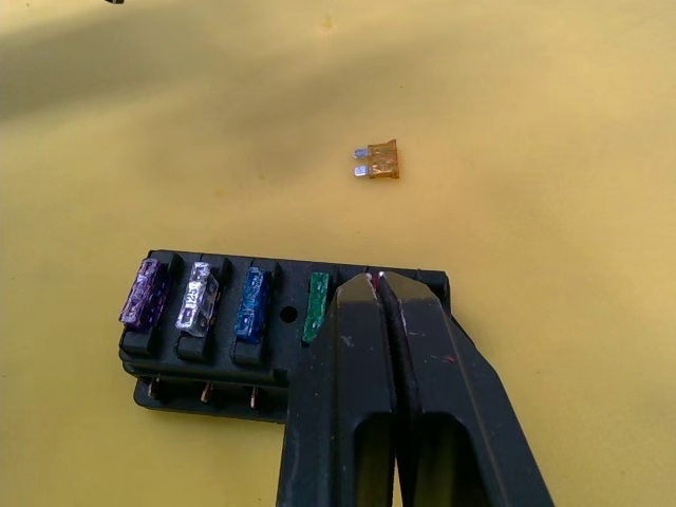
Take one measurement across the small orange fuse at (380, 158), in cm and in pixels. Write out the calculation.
Physical size: about 1.7 cm
Edges: (357, 158), (397, 158)
Apparent size = 397 - 357 = 40 px
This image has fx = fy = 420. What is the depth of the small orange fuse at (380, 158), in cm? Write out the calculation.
Depth = focal length * physical size / apparent size = 420 * 1.7 / 40 = 17.9 cm
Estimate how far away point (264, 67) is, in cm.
20.9
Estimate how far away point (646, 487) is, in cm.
11.3
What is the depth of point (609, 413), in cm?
12.2
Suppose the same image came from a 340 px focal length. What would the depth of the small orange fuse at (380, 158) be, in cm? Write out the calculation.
Depth = focal length * physical size / apparent size = 340 * 1.7 / 40 = 14.4 cm
